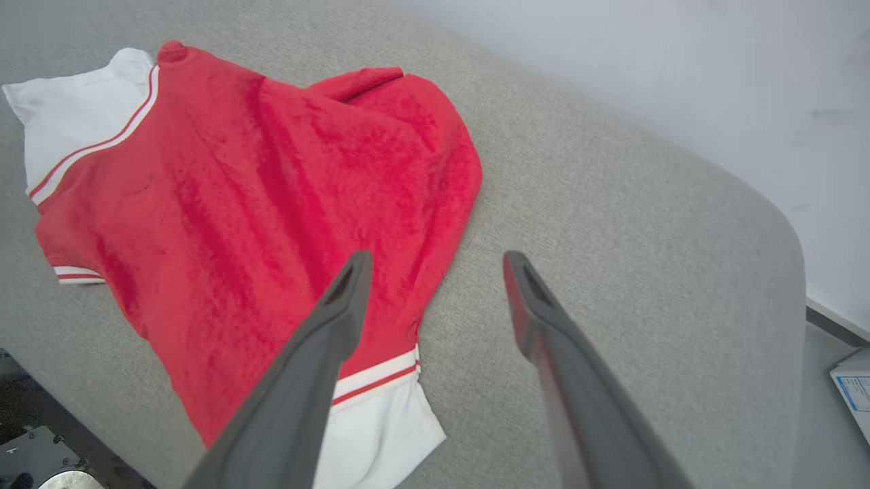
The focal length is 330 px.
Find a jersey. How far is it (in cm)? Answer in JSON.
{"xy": [258, 204], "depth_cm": 26.0}
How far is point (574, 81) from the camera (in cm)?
55.3
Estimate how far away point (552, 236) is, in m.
0.293
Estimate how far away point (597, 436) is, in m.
0.058
